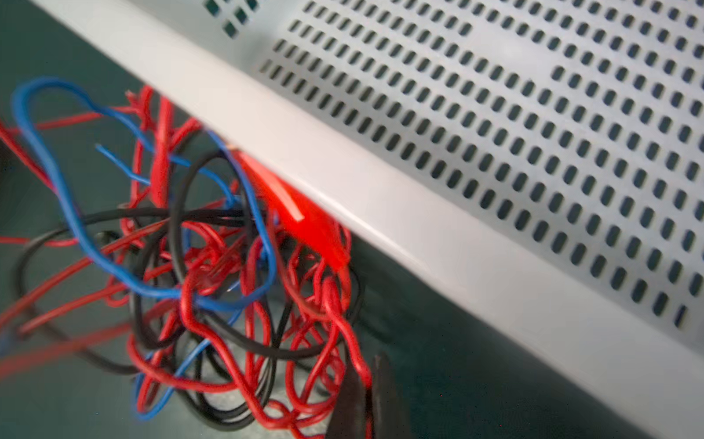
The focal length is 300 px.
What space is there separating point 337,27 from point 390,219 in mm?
170

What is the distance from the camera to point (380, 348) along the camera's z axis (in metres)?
0.146

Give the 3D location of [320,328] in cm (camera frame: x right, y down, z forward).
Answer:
(-1.4, 4.9, 14.8)

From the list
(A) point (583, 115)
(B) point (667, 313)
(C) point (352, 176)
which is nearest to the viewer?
(C) point (352, 176)

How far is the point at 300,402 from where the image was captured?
128mm

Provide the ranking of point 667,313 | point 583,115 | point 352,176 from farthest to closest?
point 583,115 > point 667,313 > point 352,176

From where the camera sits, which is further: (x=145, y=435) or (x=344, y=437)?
(x=145, y=435)

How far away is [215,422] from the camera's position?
148mm

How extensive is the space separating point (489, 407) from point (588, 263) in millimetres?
77

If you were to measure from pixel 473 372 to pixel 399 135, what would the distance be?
11.6cm

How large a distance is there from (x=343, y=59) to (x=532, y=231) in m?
0.140

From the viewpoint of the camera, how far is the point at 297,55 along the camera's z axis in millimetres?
183

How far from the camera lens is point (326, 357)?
0.394ft

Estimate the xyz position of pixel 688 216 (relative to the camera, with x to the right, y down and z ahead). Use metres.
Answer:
(0.159, -0.001, 0.131)

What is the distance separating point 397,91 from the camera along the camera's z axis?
0.551ft

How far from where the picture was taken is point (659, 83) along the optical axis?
145 mm

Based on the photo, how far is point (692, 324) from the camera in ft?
0.402

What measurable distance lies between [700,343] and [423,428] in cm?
12.2

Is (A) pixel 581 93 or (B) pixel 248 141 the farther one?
(A) pixel 581 93

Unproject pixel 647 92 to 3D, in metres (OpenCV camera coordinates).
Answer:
(0.157, -0.063, 0.144)

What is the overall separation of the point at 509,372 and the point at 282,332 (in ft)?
0.346

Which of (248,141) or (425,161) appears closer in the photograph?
(248,141)

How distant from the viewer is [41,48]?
0.741 feet
